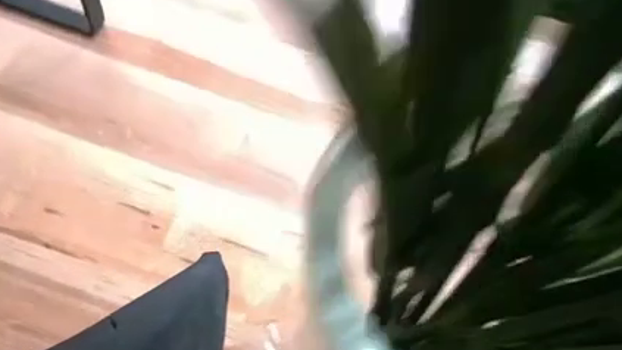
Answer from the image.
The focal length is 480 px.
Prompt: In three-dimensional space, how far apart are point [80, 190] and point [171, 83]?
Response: About 6.6 centimeters

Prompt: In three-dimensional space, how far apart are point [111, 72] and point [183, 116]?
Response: About 4.0 centimeters

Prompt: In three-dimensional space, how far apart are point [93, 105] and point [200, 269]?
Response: About 14.9 centimeters

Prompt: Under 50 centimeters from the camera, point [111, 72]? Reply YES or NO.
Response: YES

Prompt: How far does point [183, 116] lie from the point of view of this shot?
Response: About 22.1 centimeters

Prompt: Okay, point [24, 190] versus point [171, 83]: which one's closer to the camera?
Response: Point [24, 190]

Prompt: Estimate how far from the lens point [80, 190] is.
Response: About 19.5 centimeters

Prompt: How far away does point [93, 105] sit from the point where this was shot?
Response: About 21.5 centimeters

